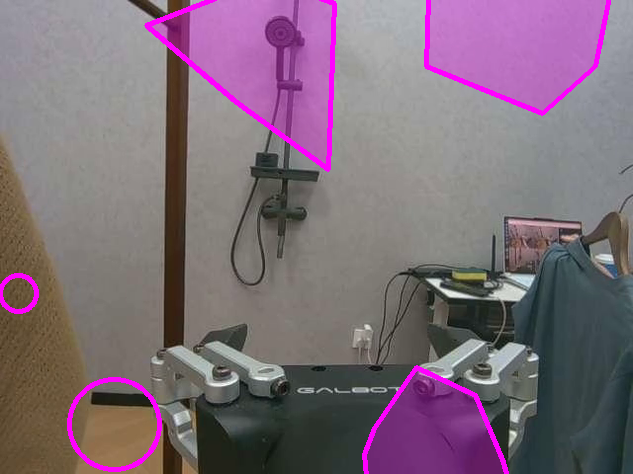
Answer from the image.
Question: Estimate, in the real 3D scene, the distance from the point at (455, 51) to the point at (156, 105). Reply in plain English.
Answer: The distance is about 1.29 m.

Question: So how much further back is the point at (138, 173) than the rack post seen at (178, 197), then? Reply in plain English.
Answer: It's 0.75 m farther away.

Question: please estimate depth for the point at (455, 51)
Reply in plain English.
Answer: Roughly 1.64 m from the viewpoint.

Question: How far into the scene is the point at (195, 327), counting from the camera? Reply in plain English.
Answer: 1.77 m or so.

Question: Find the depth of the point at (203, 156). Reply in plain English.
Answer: Maybe 1.68 m.

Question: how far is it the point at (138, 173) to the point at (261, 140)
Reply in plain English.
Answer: I'd say 0.55 m.

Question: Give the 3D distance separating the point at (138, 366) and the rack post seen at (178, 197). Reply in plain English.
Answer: Around 1.20 m, point to point.

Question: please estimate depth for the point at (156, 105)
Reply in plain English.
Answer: The camera is 1.65 m from the point at (156, 105).

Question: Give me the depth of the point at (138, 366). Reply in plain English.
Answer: About 1.79 m.

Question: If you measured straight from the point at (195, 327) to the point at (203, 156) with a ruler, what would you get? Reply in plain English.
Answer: Around 0.77 m.

